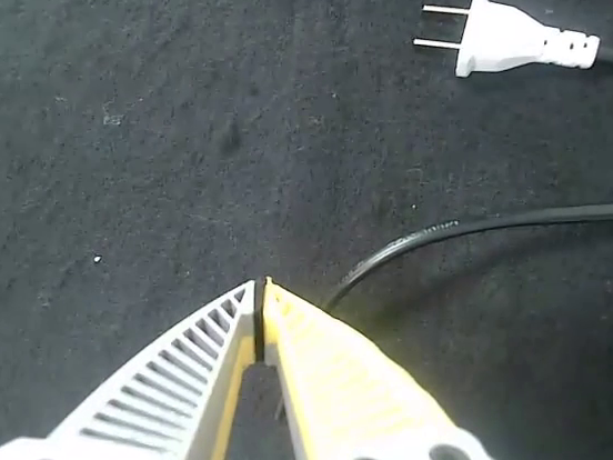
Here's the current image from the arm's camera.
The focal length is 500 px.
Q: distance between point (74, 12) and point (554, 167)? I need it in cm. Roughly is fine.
19cm
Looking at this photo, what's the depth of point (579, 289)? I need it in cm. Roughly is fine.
14cm
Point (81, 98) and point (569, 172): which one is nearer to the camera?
point (569, 172)
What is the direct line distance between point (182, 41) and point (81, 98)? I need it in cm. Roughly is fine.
5cm
